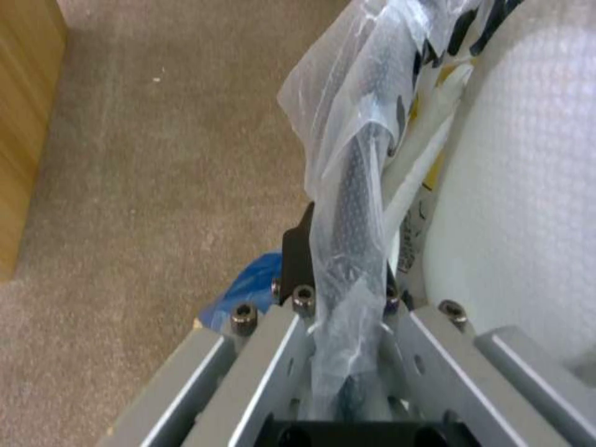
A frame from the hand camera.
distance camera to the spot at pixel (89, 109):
50.5 cm.
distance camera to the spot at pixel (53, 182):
45.0 cm.
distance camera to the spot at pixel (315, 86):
13.7 cm.
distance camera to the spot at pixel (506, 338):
8.0 cm.
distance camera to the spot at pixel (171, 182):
47.8 cm.
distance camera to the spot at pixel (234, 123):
54.0 cm.
